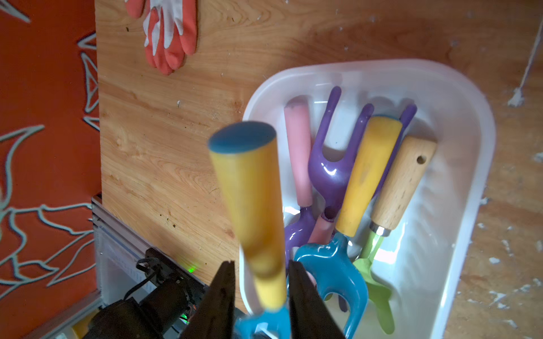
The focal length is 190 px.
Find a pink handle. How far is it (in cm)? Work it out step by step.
Position in the image: (297, 110)
Endpoints: (289, 153), (310, 150)
Span in the image = √((310 - 289)² + (153 - 150)²) = 21 px
Actual span ≈ 2.1 cm
Depth = focal length × actual span / span in the image = 190 × 2.1 / 21 = 19.0 cm
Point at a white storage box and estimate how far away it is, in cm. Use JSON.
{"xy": [419, 258], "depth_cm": 17.7}
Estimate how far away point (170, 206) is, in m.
0.336
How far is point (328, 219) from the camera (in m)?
0.191
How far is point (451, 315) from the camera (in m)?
0.183
